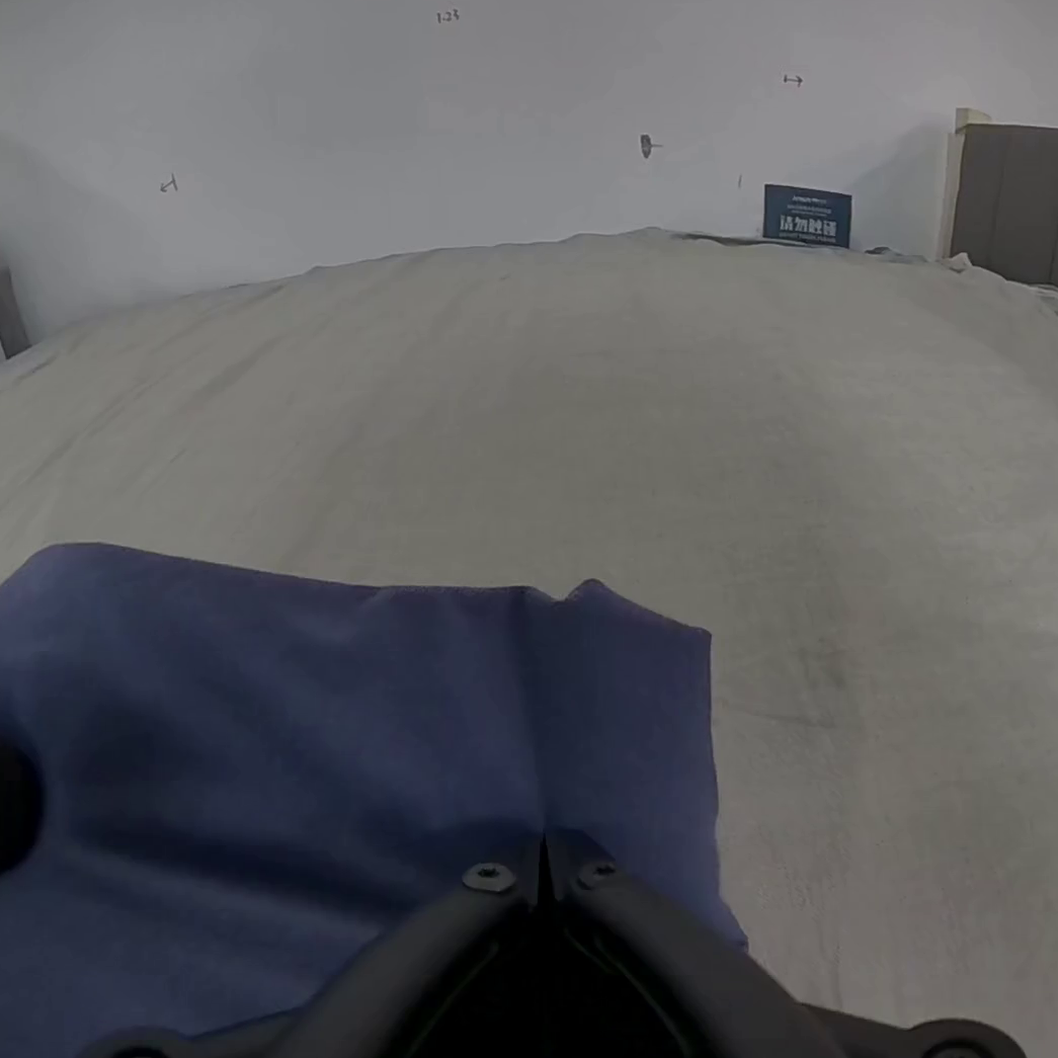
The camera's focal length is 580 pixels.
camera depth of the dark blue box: 87.1 cm
